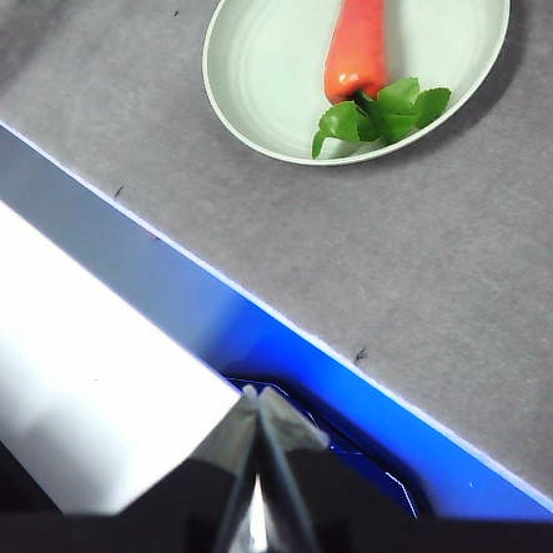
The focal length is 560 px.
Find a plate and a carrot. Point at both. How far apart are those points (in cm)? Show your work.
Plate: at (265, 53), depth ≈ 40.5 cm
Carrot: at (356, 68), depth ≈ 33.2 cm
Difference in the image plane ≈ 6.7 cm
Depth difference = 40.5 - 33.2 = 7.3 cm
Total distance = √(difference in the image plane² + depth difference²) = √(6.7² + 7.3²) = 9.9 cm
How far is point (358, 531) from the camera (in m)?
0.058
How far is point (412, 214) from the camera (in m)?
0.339
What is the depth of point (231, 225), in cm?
37.5
